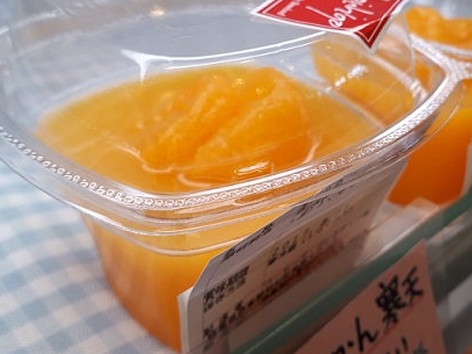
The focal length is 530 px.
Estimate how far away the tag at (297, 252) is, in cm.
13.5
